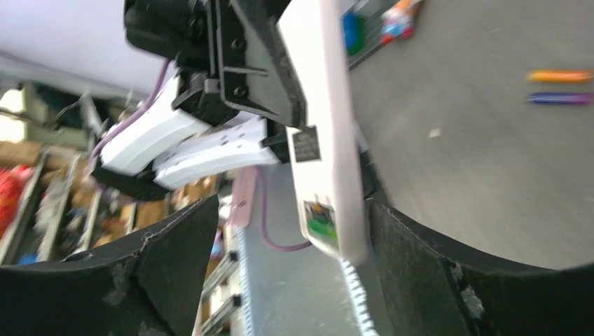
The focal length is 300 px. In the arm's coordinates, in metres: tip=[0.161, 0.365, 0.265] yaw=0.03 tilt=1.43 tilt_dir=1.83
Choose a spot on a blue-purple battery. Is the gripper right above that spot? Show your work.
Blue-purple battery: at (553, 98)
Going straight down, the gripper lands at: (309, 206)
Offset right in the picture ≈ 0.065 m
Offset up in the picture ≈ 0.123 m
Picture right, in the arm's axes = (cos(yaw), sin(yaw)) = (cos(0.03), sin(0.03)) = (1.000, 0.030)
Picture up, in the arm's axes = (-sin(yaw), cos(yaw)) = (-0.030, 1.000)
Move = offset right * picture right + offset up * picture up = 0.065 * (1.000, 0.030) + 0.123 * (-0.030, 1.000) = (0.061, 0.125) m
Target = tip + move = (0.161, 0.365) + (0.061, 0.125) = (0.222, 0.490) m
Length of the move = sqrt(0.061^2 + 0.125^2) = 0.139 m
Lined up (within 0.02 m)? 0.139 >= 0.02, so no
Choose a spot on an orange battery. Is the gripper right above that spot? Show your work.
Orange battery: at (555, 76)
Going straight down, the gripper lands at: (309, 206)
Offset right in the picture ≈ 0.071 m
Offset up in the picture ≈ 0.142 m
Picture right, in the arm's axes = (cos(yaw), sin(yaw)) = (cos(0.03), sin(0.03)) = (1.000, 0.030)
Picture up, in the arm's axes = (-sin(yaw), cos(yaw)) = (-0.030, 1.000)
Move = offset right * picture right + offset up * picture up = 0.071 * (1.000, 0.030) + 0.142 * (-0.030, 1.000) = (0.067, 0.144) m
Target = tip + move = (0.161, 0.365) + (0.067, 0.144) = (0.228, 0.509) m
Length of the move = sqrt(0.067^2 + 0.144^2) = 0.159 m
Lined up (within 0.02 m)? 0.159 >= 0.02, so no
